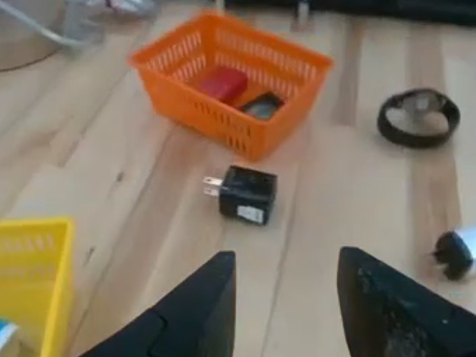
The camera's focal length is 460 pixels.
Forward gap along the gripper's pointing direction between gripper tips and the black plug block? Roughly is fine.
22 cm

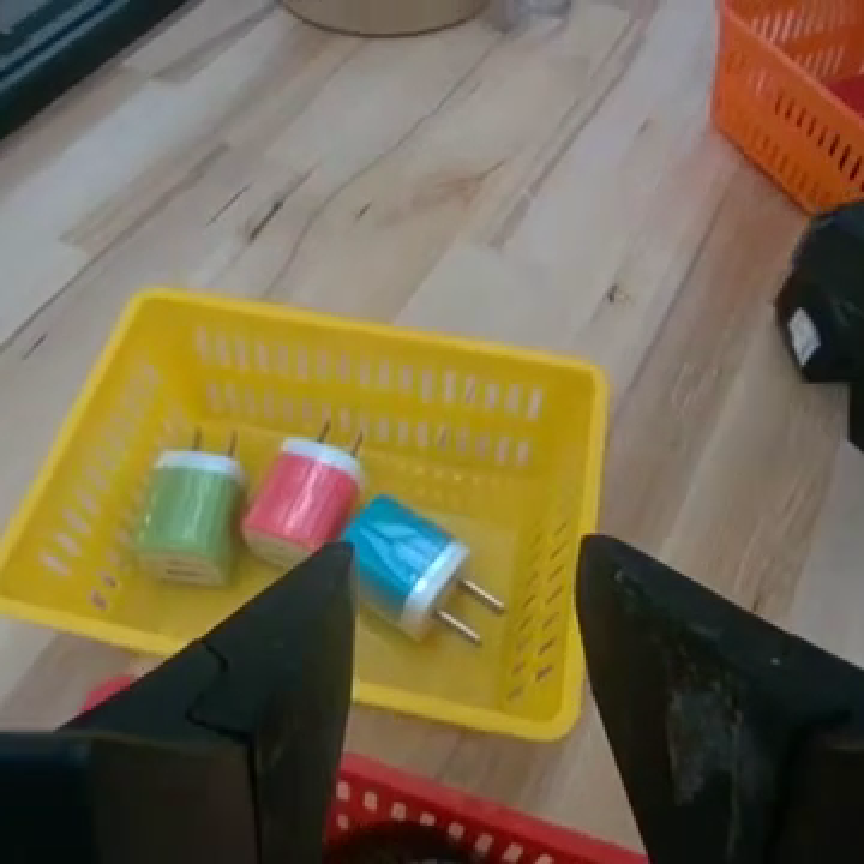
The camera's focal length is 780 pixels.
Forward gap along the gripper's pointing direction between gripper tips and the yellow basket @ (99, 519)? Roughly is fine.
11 cm

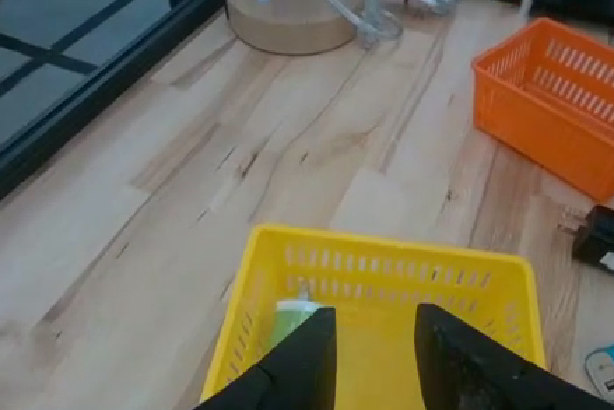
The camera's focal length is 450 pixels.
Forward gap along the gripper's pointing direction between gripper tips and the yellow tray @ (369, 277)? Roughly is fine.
15 cm

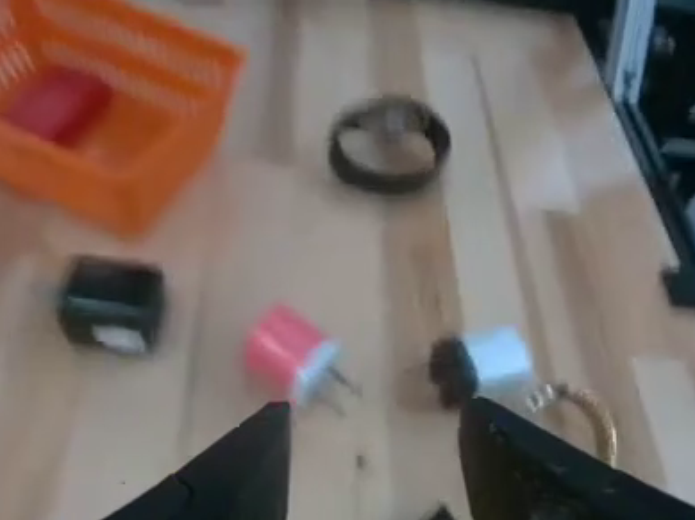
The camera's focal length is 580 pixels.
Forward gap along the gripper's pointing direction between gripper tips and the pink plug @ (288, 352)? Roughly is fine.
13 cm

